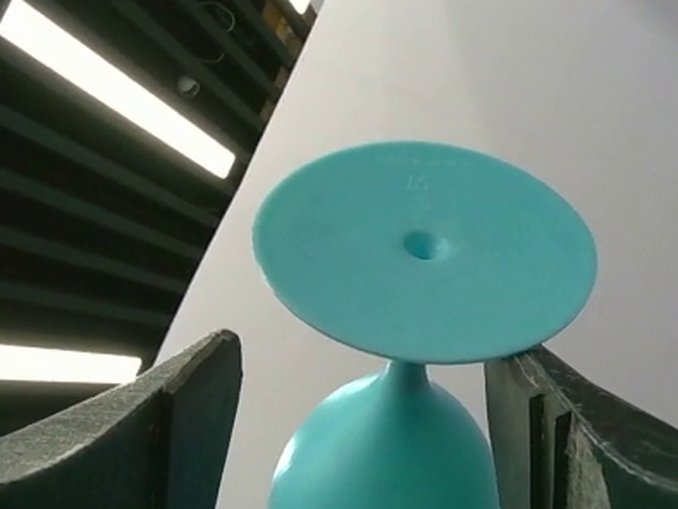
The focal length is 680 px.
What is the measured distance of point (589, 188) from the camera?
0.640 metres

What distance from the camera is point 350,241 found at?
0.139 m

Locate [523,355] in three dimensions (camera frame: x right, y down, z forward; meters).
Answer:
(0.034, 0.018, 0.121)

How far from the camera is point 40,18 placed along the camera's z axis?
1.839m

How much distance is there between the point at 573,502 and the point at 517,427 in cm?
3.2

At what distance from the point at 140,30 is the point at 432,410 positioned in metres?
2.193

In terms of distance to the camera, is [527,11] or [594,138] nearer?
[594,138]

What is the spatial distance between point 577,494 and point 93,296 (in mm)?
2623

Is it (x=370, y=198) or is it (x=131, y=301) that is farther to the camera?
(x=131, y=301)

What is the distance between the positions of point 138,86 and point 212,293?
1.653 metres

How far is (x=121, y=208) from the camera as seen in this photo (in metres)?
2.481

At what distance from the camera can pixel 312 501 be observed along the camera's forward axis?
196 mm

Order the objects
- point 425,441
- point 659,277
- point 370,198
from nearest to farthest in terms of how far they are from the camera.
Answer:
point 370,198, point 425,441, point 659,277

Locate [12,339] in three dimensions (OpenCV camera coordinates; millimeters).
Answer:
(-1075, 283, 2325)

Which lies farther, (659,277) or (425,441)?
(659,277)

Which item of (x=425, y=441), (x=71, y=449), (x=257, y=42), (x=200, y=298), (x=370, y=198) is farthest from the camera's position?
(x=257, y=42)

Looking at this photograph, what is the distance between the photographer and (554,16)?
0.679 metres

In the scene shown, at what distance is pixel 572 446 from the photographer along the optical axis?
8.2 centimetres

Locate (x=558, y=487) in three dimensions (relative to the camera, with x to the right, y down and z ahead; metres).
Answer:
(0.029, 0.031, 0.087)

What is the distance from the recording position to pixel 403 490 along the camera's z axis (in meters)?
0.181

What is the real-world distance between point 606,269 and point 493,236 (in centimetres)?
52.9

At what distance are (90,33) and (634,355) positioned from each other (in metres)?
1.886

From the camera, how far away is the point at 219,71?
2563 millimetres
